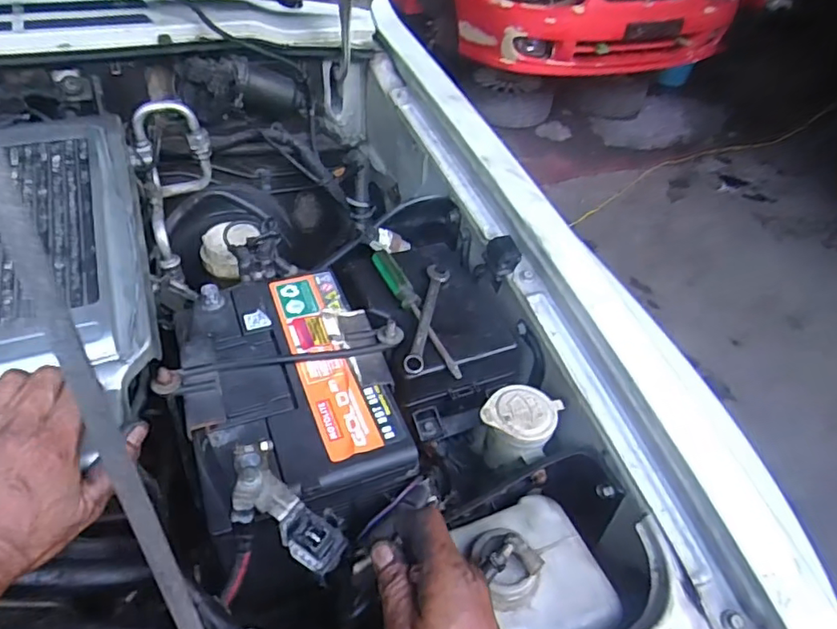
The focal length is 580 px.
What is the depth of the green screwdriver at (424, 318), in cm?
57.6
